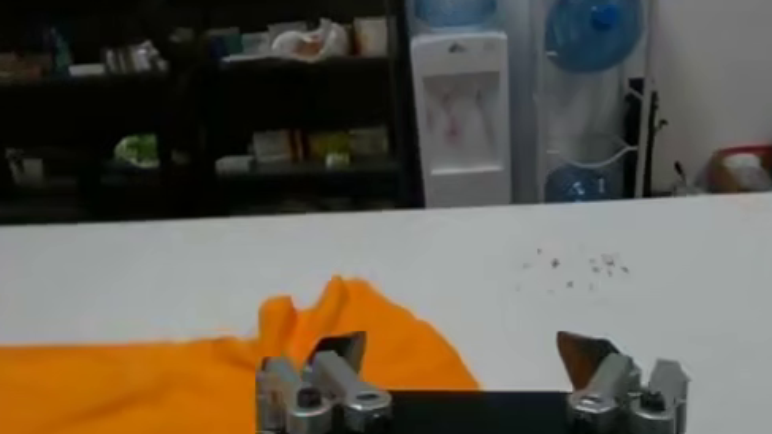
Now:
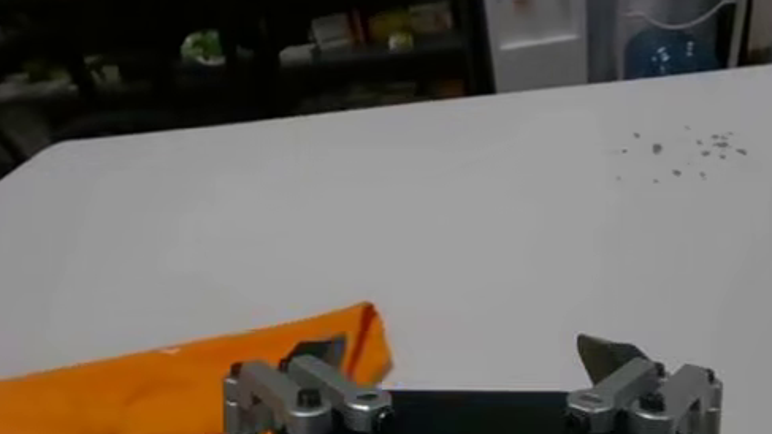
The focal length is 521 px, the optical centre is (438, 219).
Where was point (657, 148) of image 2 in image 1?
[555, 263]
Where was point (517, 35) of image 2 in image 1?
[447, 163]
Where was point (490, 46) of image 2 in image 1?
[422, 171]
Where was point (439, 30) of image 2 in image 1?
[375, 153]
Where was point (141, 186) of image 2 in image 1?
[43, 276]
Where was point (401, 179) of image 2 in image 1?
[317, 282]
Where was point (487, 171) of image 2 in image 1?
[400, 278]
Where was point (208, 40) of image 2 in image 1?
[144, 143]
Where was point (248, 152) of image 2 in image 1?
[165, 249]
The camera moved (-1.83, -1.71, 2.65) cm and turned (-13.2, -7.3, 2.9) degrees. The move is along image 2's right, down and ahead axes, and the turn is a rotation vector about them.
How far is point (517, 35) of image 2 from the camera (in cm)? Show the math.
In image 1: (447, 163)
Lens distortion: small
With the camera's turn undone = (447, 163) rotated by (13.2, 7.3, -2.9) degrees = (510, 33)
Parallax in x = 510 - 517 = -7 px, too small to triangulate
Depth by eye ~ 161.1 cm
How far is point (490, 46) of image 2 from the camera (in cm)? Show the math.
In image 1: (422, 171)
Lens distortion: small
With the camera's turn undone = (422, 171) rotated by (13.2, 7.3, -2.9) degrees = (484, 44)
Parallax in x = 484 - 490 = -6 px, too small to triangulate
Depth by eye ~ 162.8 cm
